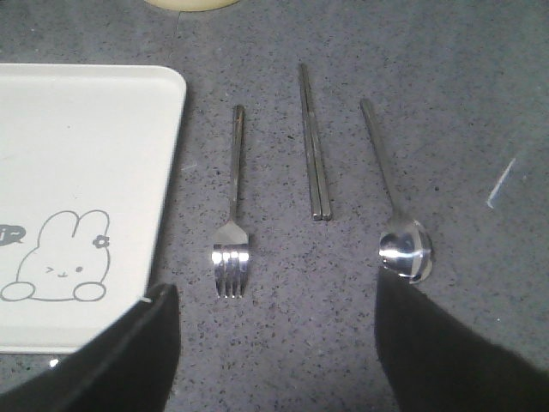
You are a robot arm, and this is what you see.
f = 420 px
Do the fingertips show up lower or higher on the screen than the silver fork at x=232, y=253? lower
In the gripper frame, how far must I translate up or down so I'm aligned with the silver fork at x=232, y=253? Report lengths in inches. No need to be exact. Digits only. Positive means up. -3
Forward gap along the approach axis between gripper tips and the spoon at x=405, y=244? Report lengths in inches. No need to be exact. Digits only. 7
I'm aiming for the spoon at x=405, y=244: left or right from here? right
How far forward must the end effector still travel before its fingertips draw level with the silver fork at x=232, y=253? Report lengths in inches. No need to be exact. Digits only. 6
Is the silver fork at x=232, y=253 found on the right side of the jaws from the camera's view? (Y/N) N
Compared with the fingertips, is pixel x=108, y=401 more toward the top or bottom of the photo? bottom
